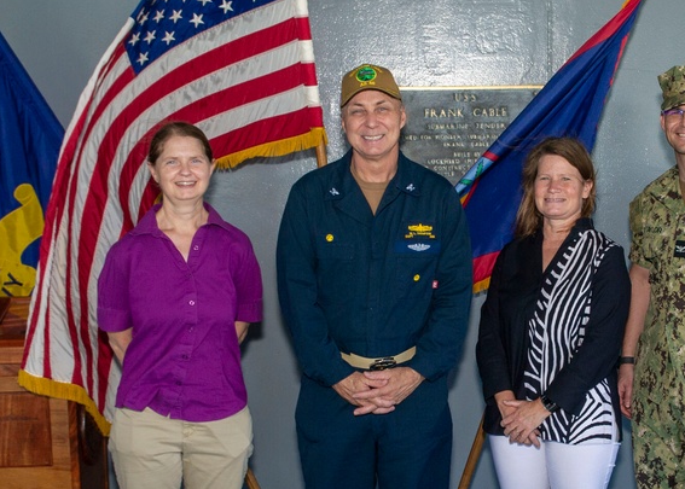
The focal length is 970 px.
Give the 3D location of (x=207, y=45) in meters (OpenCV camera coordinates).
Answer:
(-0.43, -0.64, 3.21)

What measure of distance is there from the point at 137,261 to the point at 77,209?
0.39 meters

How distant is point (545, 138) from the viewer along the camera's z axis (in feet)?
10.5

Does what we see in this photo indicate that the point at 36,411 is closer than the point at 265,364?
Yes

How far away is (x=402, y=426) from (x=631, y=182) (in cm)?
151

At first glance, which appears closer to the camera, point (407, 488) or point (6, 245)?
point (407, 488)

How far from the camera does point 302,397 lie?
2894 mm

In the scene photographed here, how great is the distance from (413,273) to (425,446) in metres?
0.51

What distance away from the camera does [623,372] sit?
308cm

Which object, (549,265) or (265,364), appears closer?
(549,265)

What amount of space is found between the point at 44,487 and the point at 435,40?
2.09 meters

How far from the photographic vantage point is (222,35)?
3.22m

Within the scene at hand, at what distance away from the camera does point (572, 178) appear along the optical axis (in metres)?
2.79

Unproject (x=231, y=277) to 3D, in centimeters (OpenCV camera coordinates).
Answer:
(-32, 10, 285)

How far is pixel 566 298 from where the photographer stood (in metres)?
2.74

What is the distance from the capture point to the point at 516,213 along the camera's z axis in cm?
329

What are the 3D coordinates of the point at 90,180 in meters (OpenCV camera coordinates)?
(-0.79, -0.20, 3.11)

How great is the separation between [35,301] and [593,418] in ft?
5.47

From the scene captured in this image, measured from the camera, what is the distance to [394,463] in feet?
9.16

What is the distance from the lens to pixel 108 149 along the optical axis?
315 cm

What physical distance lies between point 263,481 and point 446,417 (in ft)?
3.84
